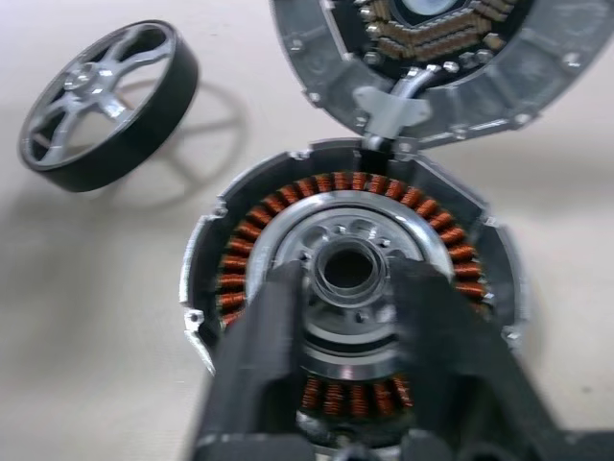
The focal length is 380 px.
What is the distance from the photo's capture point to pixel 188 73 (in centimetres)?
14.8

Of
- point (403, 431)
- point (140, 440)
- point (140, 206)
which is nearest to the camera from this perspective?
point (403, 431)

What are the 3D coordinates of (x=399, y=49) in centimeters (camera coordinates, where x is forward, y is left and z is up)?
(10.9, -2.8, 5.2)

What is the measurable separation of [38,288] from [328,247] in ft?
0.406

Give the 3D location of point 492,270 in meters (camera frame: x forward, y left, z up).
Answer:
(0.102, -0.052, -0.011)

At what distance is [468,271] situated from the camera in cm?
10.3

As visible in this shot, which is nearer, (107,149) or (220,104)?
(107,149)

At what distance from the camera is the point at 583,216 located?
13.6 centimetres

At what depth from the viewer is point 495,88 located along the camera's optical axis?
104mm

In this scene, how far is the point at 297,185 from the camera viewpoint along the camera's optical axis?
12.0 cm

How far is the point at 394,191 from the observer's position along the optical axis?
0.115 m

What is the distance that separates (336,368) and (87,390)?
91mm

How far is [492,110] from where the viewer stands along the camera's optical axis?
0.107 metres

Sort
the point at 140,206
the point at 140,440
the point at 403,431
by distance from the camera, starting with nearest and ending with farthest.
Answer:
the point at 403,431
the point at 140,440
the point at 140,206

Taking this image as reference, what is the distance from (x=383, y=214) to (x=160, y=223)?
0.317 ft

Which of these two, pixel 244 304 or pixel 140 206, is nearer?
pixel 244 304

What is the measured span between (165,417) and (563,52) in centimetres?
15.3

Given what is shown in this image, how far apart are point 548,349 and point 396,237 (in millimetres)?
61

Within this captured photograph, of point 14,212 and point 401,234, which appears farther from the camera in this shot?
point 14,212

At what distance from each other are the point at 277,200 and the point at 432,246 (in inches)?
1.90

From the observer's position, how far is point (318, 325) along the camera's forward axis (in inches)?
3.86

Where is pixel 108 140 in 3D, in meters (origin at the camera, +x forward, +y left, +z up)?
(0.133, 0.069, 0.032)

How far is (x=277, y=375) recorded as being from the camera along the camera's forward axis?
61 mm
